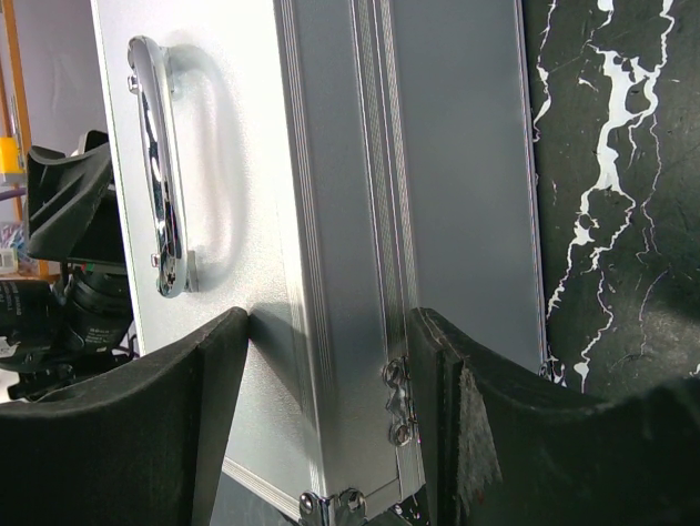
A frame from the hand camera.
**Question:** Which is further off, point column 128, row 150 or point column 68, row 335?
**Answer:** point column 68, row 335

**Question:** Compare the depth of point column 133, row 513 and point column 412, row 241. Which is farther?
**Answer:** point column 412, row 241

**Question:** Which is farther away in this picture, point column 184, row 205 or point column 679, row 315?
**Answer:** point column 679, row 315

